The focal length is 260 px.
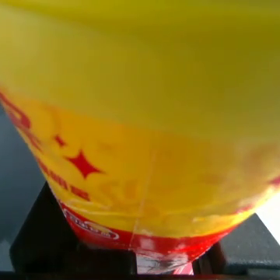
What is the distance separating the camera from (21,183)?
27.7 cm

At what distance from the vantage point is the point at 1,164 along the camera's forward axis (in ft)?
0.944

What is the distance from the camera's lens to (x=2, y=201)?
0.857 ft

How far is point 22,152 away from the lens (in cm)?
30.3

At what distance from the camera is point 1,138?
30.9cm

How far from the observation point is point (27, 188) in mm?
275

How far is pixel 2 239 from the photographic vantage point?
236 millimetres
